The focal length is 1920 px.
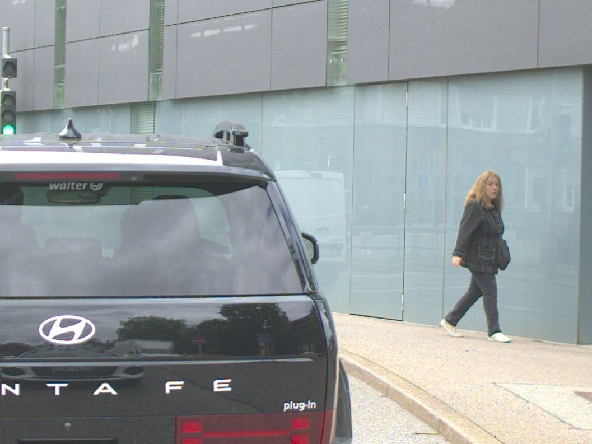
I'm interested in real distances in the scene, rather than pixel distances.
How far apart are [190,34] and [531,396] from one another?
15.3 m

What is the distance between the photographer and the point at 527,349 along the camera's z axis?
18.4 meters

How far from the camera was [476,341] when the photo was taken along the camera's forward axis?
1898cm

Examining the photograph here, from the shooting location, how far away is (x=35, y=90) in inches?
1320

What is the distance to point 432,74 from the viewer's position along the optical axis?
21.7m

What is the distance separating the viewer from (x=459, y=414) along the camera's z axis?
12031 millimetres

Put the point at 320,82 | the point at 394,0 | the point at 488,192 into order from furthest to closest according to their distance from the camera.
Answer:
the point at 320,82 > the point at 394,0 > the point at 488,192

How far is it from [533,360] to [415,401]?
3.57 meters

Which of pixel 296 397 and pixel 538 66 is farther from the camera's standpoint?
pixel 538 66

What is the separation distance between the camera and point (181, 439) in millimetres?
5633

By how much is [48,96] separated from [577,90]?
15.1m

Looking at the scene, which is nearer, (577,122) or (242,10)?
(577,122)

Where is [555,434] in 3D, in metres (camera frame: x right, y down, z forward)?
(1.51, 1.22, 11.20)

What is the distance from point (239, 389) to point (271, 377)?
12 centimetres

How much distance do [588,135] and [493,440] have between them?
9064 millimetres

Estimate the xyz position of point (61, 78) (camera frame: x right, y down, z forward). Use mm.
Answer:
(-3994, -2436, 32565)

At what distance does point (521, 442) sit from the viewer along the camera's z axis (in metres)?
10.8

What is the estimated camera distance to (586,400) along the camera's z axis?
43.1 ft

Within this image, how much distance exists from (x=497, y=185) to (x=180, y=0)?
9954 mm

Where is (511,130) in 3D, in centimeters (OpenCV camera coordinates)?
(228, -96, 2051)

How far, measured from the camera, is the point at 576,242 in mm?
19472

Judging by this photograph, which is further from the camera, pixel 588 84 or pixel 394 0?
pixel 394 0

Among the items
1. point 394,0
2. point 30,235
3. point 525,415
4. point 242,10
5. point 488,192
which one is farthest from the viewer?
point 242,10
